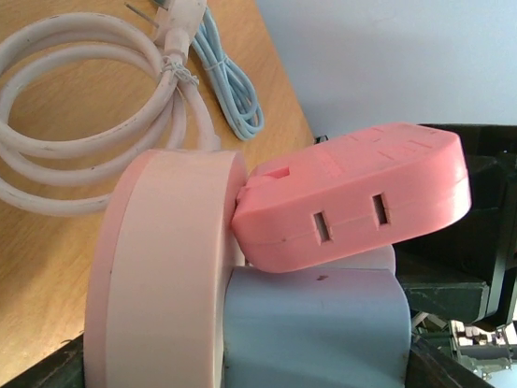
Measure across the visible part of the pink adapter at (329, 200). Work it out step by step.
Physical span ≈ 5.3 cm
Opposite edges: (232, 228), (464, 162)
Span in pixels = √((464 - 232)² + (228 - 162)²) = 241 px
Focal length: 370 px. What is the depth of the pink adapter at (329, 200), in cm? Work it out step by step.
Distance = focal length · physical span / span in pixels = 370 · 5.3 / 241 = 8.1 cm
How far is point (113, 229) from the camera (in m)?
0.082
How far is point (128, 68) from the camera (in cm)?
28.1
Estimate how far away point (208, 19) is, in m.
0.356
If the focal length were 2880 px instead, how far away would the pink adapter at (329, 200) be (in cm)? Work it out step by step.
Distance = focal length · physical span / span in pixels = 2880 · 5.3 / 241 = 63.3 cm
